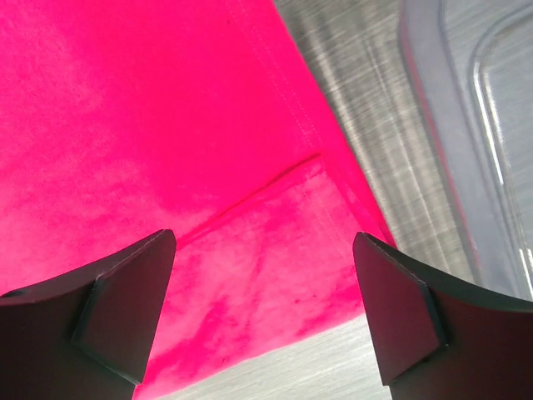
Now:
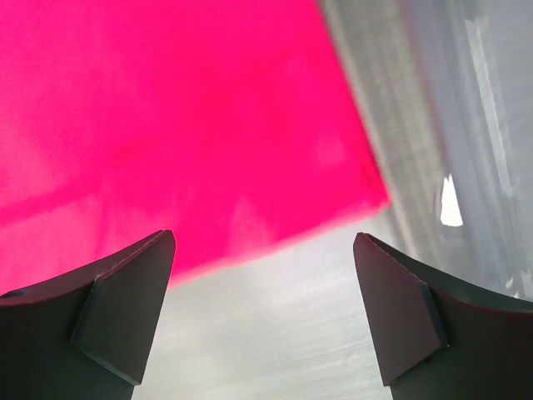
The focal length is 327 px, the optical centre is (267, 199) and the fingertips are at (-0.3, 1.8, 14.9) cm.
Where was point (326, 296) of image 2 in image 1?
[350, 370]
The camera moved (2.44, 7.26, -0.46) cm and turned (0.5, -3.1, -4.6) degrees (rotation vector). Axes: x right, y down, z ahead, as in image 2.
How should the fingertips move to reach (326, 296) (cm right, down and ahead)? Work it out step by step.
Same point in image 1: (350, 370)
Lens distortion: small
With the camera's turn undone = (350, 370) rotated by (-0.5, 3.1, 4.6) degrees = (355, 383)
Disparity in y = 383 - 296 = 87 px
Pixels from centre = 383 - 199 = 184 px
Depth = (focal length · move down - pixels from centre · move ahead) / disparity = (327 · 7.26 - 184 · (-0.46)) / 87 = (2374.02 - (-84.64)) / 87 = 2458.66 / 87 = 28.3 cm
Right of the camera = (x - centre x) · depth / focal length = (326 - 267) · 28.3 / 327 = 5.1 cm
Down from the camera = (y - centre y) · depth / focal length = (296 - 199) · 28.3 / 327 = 8.4 cm
From the fingertips = (right, down, depth) - fingertips = (5.1, 8.4, 28.3) - (-0.3, 1.8, 14.9) = (5.4, 6.6, 13.4) cm
Between the fingers? no
